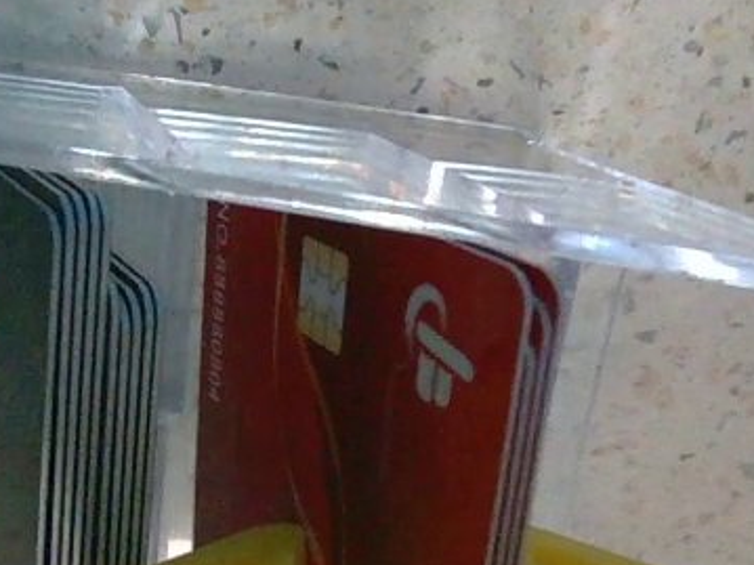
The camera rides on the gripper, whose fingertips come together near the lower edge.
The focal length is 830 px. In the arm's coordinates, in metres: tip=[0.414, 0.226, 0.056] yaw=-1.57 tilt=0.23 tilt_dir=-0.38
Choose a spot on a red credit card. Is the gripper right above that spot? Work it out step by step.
Red credit card: pixel (372, 385)
Spot straight below the gripper: (391, 561)
Offset right in the image ≈ -0.002 m
Offset up in the image ≈ 0.025 m
Image right, in the arm's axes = (cos(yaw), sin(yaw)) = (cos(-1.57), sin(-1.57)) = (0.001, -1.000)
Image up, in the arm's axes = (-sin(yaw), cos(yaw)) = (1.000, 0.001)
Move = offset right * image right + offset up * image up = -0.002 * (0.001, -1.000) + 0.025 * (1.000, 0.001) = (0.025, 0.002) m
Goal = tip + move = (0.414, 0.226) + (0.025, 0.002) = (0.439, 0.228) m
Length of the move = sqrt(0.025^2 + 0.002^2) = 0.025 m
Lined up (within 0.02 m)? 0.025 >= 0.02, so no
